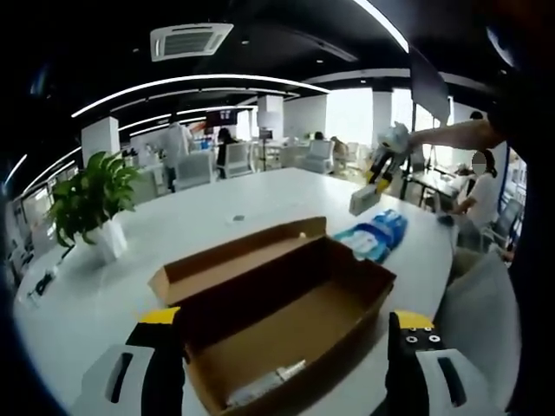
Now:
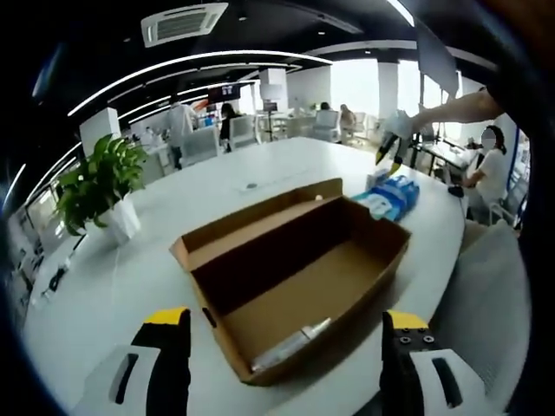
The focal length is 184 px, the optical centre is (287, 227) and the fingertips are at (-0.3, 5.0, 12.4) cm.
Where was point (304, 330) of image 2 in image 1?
[279, 370]
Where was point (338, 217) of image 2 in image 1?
[321, 256]
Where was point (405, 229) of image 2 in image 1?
[388, 270]
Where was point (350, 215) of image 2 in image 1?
[333, 255]
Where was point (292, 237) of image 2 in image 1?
[274, 275]
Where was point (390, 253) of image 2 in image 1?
[372, 295]
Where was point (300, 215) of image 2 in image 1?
[282, 254]
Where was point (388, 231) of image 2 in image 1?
[371, 272]
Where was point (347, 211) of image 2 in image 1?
[330, 251]
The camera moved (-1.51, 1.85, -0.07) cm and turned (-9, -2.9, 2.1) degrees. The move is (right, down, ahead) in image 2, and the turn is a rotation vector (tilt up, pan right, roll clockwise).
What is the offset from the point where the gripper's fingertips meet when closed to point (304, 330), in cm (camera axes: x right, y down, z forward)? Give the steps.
Match in image 1: (279, 370)
Lens distortion: too large to triangulate
Depth by eye ≈ 20.2 cm
Right of the camera ≈ 2.2 cm
Down from the camera ≈ 12.7 cm
From the fingertips = (right, down, depth) − fingertips = (2.2, 12.7, 20.2) − (-0.3, 5.0, 12.4) = (2.5, 7.7, 7.8) cm
If I closed now, would that point be between the fingertips? no
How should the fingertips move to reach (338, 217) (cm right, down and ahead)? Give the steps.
Match in image 1: (321, 256)
Lens distortion: small
With the camera's turn undone = (321, 256) rotated by (9, 2.9, -2.1) degrees = (331, 226)
Parallax in y = 226 − 217 = 9 px, too small to triangulate
Depth by eye ≈ 34.7 cm
Right of the camera ≈ 10.0 cm
Down from the camera ≈ -2.1 cm
From the fingertips = (right, down, depth) − fingertips = (10.0, -2.1, 34.7) − (-0.3, 5.0, 12.4) = (10.3, -7.1, 22.3) cm
If I closed now, would that point be between the fingertips? no
